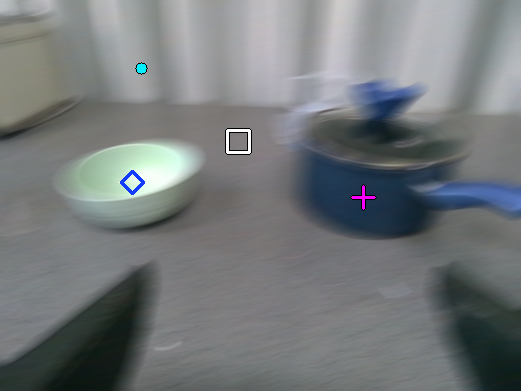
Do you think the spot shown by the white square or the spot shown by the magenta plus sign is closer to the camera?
the spot shown by the magenta plus sign
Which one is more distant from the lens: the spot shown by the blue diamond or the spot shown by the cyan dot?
the spot shown by the cyan dot
